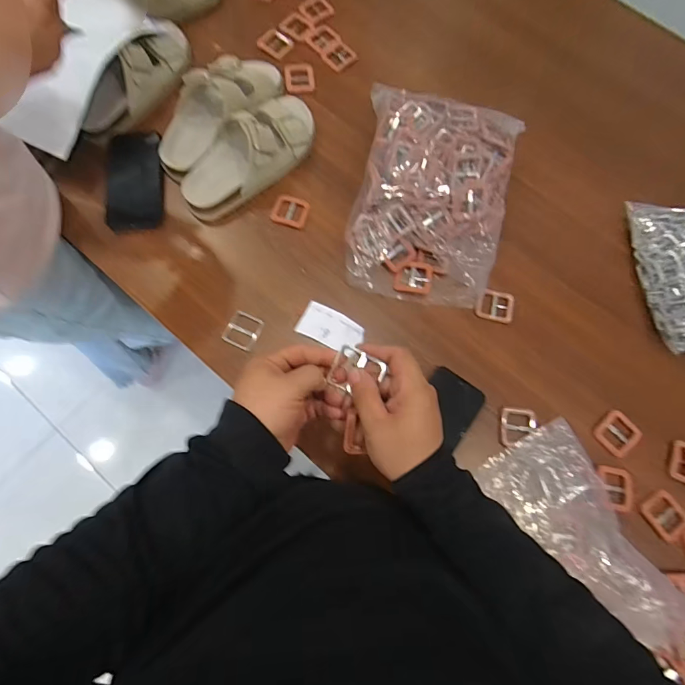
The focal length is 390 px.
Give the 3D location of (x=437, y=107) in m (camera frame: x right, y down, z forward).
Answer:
(0.135, -0.336, 0.570)

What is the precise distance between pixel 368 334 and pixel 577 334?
0.299m

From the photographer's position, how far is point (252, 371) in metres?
0.335

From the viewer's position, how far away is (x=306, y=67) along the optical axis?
2.132 ft

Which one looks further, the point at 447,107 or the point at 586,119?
the point at 586,119

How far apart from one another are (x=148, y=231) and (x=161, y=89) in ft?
0.788

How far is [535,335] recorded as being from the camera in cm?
56.7

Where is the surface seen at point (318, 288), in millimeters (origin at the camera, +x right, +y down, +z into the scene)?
(-35, -78, 567)

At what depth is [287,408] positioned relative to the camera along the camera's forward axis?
316mm

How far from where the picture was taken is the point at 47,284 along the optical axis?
52.7cm

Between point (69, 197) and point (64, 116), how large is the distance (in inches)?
4.19

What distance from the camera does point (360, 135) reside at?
628mm

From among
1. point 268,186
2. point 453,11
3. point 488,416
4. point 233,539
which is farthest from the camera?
point 453,11

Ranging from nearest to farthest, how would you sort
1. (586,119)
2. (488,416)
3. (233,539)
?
(233,539) → (488,416) → (586,119)

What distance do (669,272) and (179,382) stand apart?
1.193 m

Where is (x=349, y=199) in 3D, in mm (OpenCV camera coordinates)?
(10, -219, 605)

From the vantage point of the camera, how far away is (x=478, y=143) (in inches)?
21.74

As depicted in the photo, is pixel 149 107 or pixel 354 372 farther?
pixel 149 107

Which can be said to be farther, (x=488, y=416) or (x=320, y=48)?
(x=320, y=48)

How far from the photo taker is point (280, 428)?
0.310 metres

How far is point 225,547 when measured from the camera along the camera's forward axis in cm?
29.1

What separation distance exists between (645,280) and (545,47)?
44.5cm

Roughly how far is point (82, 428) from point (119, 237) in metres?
0.858
